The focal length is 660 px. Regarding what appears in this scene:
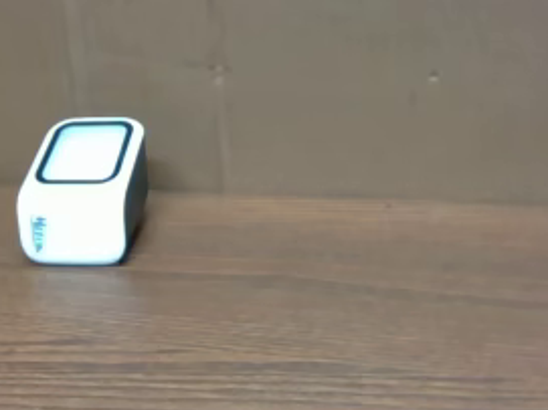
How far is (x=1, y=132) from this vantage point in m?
0.68

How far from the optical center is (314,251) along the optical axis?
21.39 inches

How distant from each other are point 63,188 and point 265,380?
23.5 cm

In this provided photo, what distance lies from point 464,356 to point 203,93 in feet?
1.13

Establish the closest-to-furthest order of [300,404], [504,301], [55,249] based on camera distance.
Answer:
[300,404] → [504,301] → [55,249]

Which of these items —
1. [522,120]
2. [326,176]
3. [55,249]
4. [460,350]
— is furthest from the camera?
[326,176]

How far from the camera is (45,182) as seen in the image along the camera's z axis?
52.0cm

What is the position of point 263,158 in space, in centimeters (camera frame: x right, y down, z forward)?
(-1.1, -4.5, 63.9)

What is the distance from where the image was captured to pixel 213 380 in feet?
1.29

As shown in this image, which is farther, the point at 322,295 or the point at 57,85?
the point at 57,85

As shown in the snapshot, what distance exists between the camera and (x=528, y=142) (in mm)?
591

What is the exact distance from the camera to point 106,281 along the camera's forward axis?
1.654 ft

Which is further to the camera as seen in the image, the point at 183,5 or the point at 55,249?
the point at 183,5

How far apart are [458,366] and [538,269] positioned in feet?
0.47

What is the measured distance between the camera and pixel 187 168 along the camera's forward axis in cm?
65.8

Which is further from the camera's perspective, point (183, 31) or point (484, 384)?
point (183, 31)

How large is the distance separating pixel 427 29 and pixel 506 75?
78 millimetres

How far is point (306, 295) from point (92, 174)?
199 mm

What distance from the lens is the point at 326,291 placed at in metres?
0.49

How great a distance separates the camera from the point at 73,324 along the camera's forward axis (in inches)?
17.76

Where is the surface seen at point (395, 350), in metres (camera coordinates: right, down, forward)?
(0.076, 0.093, 0.421)

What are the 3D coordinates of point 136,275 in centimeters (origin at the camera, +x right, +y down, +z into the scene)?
(-11.0, 5.6, 51.3)

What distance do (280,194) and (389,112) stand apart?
5.22 inches
